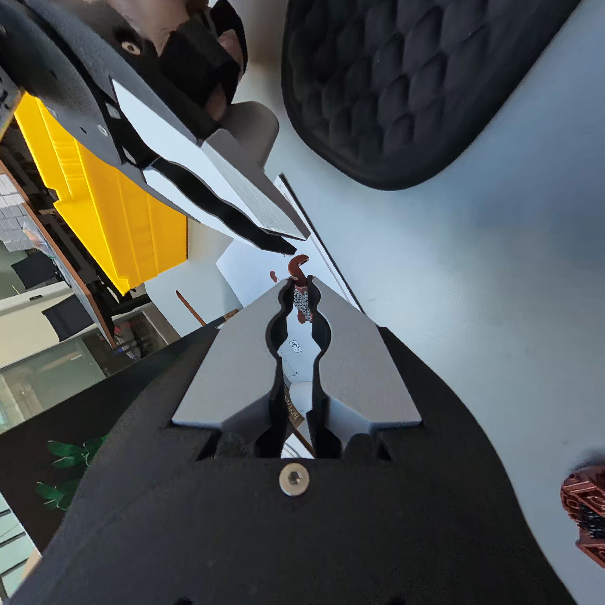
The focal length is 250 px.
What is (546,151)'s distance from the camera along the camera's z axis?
113mm

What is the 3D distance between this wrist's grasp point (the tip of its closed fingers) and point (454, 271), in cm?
9.6

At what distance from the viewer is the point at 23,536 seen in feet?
9.315

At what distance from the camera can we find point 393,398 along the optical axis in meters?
0.070

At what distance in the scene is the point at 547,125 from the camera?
4.30 inches

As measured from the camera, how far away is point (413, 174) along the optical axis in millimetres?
137

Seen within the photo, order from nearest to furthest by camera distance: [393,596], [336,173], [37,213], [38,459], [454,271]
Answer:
[393,596]
[454,271]
[336,173]
[38,459]
[37,213]

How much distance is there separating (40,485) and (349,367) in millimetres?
299

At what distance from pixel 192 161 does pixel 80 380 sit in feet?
15.975

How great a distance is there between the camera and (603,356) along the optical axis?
5.09 inches

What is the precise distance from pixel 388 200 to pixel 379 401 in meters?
0.140

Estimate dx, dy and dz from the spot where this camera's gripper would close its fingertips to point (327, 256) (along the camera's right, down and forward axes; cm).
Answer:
(2.2, -2.5, 6.4)

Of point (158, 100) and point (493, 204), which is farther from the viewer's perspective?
point (493, 204)

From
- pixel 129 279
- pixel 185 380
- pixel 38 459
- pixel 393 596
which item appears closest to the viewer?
pixel 393 596

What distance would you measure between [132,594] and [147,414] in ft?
0.116

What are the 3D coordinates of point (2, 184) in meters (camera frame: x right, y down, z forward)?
(-2.561, -1.012, 2.171)

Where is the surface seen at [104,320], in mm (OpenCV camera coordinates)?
(-1607, 147, 2056)

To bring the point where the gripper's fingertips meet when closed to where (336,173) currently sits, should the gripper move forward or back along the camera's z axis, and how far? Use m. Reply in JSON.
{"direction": "forward", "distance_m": 0.029}

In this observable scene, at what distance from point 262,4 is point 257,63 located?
1.13 inches

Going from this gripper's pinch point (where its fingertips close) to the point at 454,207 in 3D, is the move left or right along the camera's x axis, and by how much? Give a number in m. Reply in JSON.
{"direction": "right", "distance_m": 0.087}

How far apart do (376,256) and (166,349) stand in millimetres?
259

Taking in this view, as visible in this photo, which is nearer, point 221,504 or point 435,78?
point 221,504

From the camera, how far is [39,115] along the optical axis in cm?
31.7

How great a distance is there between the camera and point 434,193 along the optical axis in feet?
0.483

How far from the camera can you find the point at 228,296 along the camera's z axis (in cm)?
37.1

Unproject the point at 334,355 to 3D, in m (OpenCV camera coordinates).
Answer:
(0.011, 0.017, 0.084)
